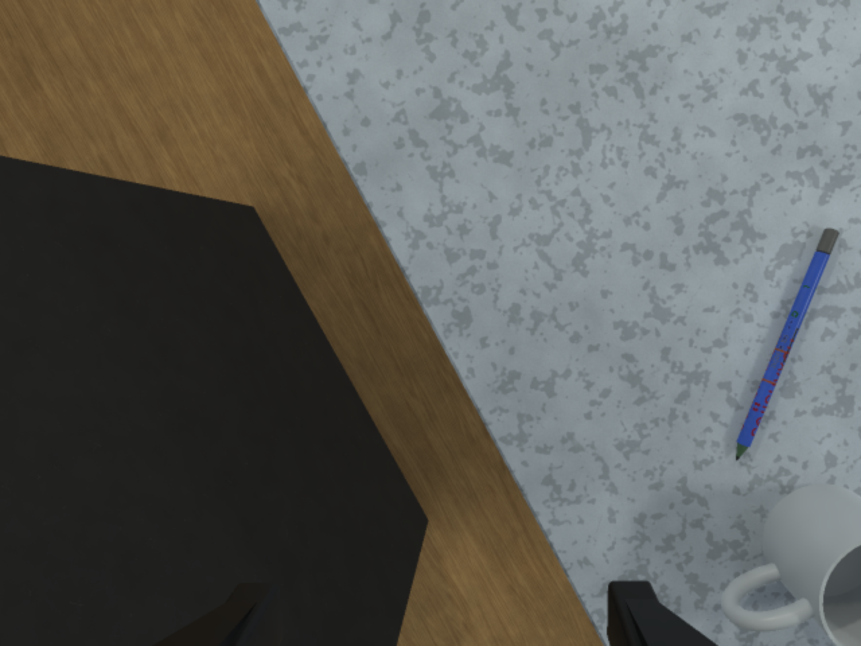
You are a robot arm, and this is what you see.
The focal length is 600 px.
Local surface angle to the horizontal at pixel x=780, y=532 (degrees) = 90
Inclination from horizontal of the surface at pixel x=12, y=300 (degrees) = 90
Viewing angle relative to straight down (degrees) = 9
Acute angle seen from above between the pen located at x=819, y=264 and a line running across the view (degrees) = 71
